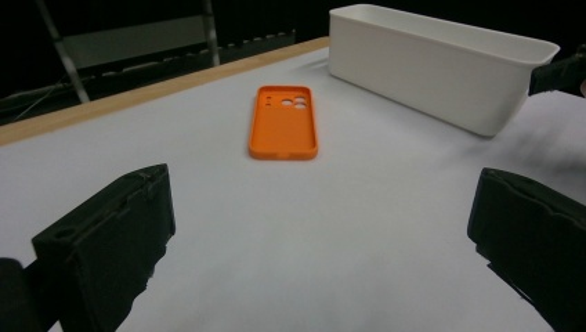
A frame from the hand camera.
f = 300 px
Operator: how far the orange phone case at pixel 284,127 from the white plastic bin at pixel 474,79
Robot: 22.3 centimetres
